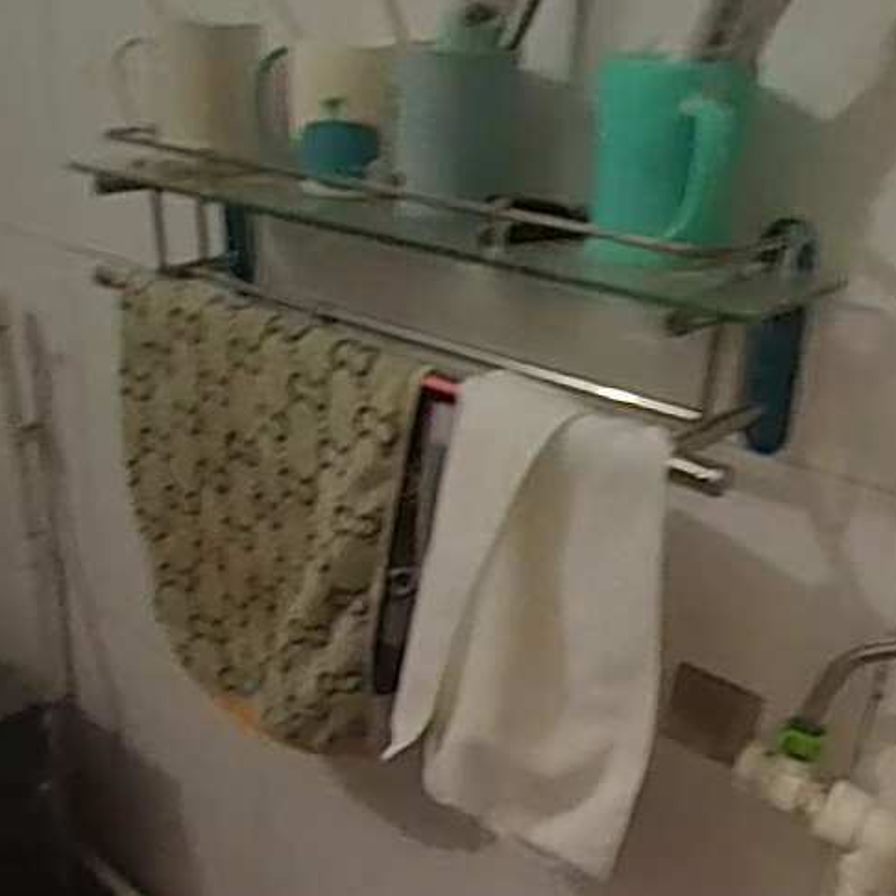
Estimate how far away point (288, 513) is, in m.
0.861
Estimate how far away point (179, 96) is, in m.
0.798
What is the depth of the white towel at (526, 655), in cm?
69.9
